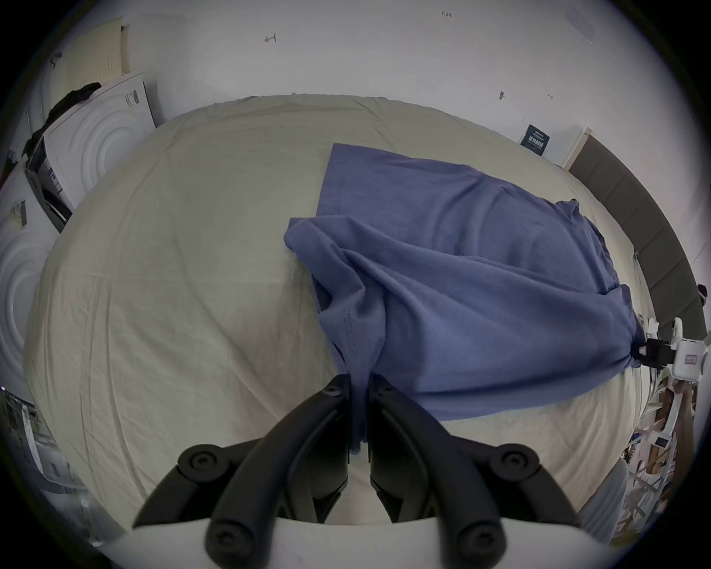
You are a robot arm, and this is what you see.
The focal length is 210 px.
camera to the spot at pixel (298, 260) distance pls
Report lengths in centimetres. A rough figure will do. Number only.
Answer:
17
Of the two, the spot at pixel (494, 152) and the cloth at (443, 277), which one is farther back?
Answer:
spot at pixel (494, 152)
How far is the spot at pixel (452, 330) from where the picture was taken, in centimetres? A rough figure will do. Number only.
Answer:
16
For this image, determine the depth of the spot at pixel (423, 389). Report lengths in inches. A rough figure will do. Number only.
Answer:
6
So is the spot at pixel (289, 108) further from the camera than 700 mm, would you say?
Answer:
No.
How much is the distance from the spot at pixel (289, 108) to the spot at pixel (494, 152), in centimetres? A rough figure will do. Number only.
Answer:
53
